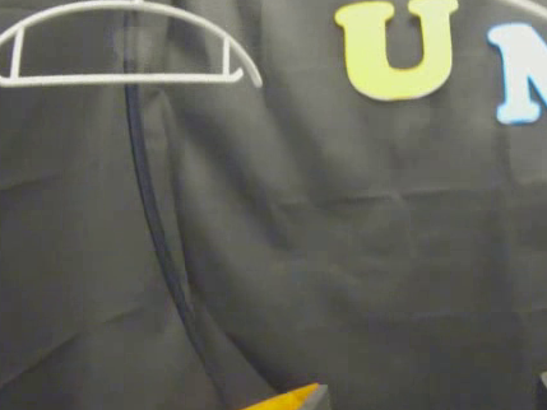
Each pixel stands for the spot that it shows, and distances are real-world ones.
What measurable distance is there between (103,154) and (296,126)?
481mm

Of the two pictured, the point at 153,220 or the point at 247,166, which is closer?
the point at 153,220

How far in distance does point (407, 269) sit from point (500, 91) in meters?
0.56

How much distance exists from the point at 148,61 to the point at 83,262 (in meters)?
0.60

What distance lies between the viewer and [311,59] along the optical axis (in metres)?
1.00

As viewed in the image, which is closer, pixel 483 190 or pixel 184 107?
pixel 483 190

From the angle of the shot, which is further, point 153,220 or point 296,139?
point 296,139

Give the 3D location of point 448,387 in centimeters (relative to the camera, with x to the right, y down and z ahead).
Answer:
(43.2, 58.7, 94.9)

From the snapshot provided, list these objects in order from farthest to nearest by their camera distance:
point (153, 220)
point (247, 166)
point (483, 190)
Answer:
1. point (247, 166)
2. point (483, 190)
3. point (153, 220)

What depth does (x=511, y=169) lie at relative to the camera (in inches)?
32.86

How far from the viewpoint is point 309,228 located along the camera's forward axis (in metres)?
0.99

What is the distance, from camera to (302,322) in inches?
39.82

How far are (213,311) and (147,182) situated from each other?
683mm

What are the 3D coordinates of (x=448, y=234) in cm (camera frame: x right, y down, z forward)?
(40.7, 8.4, 89.3)

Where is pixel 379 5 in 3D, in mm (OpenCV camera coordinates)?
(238, -598, 933)

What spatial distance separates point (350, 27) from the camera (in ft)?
3.16

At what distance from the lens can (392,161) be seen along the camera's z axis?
93.4 centimetres

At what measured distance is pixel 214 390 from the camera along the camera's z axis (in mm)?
1029

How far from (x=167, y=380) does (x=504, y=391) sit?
35.44 inches

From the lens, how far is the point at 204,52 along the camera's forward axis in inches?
41.53

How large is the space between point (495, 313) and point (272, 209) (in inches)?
24.70

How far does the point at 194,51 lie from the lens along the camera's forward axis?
1061mm

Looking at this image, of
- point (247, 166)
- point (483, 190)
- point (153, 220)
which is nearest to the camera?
point (153, 220)
